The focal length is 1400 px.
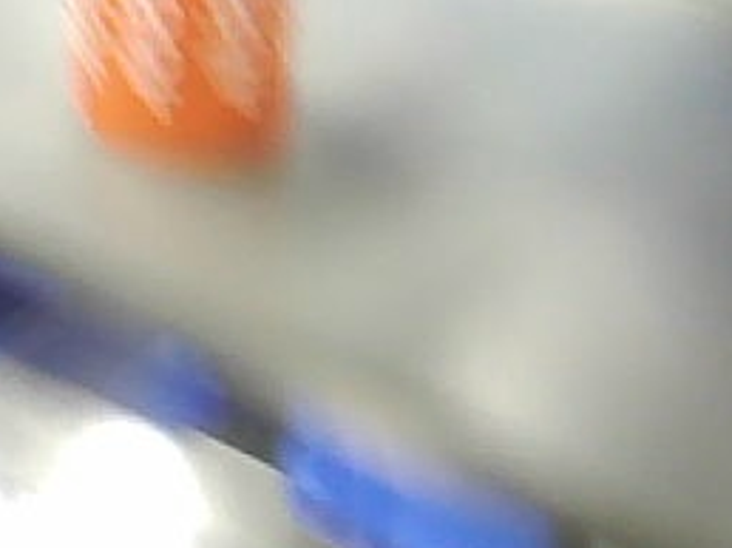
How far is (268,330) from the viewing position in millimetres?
254

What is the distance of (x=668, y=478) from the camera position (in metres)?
0.231

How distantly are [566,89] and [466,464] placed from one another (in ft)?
0.451

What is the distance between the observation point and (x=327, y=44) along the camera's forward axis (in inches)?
14.10

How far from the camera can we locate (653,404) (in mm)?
248

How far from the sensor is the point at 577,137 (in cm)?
33.2

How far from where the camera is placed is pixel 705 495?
0.229 metres

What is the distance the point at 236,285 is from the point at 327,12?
0.447 ft

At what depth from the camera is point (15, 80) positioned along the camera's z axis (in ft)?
1.046

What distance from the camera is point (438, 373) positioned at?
24.7cm

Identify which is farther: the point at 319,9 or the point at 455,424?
the point at 319,9

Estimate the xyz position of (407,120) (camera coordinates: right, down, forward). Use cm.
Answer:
(1.0, -3.6, 32.6)

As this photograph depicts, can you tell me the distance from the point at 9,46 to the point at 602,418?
0.174 metres

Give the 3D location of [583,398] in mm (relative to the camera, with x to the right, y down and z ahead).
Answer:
(38, 22, 246)

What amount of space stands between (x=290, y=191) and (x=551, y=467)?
88mm

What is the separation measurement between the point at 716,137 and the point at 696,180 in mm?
25

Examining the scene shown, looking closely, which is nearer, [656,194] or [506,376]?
[506,376]

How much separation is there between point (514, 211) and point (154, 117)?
79mm

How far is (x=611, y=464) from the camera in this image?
233 millimetres

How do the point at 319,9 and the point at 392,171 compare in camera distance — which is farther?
the point at 319,9

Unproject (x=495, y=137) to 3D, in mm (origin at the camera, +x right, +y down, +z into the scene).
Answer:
(30, -32, 326)
